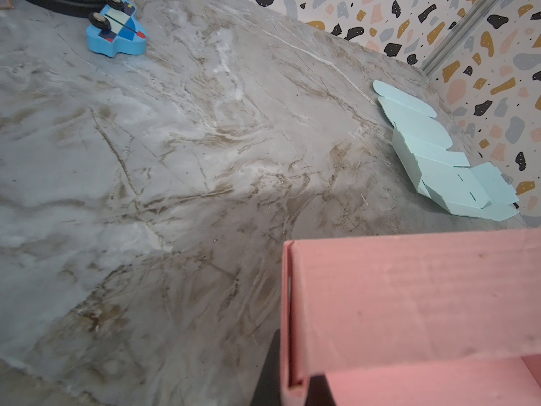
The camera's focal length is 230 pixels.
how far till the fingertips are even with the blue toy at (116, 32)
Measure in centimetres.

22.1 centimeters.

I'm trying to aim at the pink box at (454, 319) — tell me the sideways and up/down shift. Measure in centimetres.

4.2 centimeters right / 4.0 centimeters up.

lateral delta fingertips to the blue toy at (116, 32)
Measure in centimetres.

17.2 centimeters left.

What is the up/down distance the TCP must travel in the tool frame to align with the blue toy at (116, 32), in centimetres?

13.6 centimeters up.

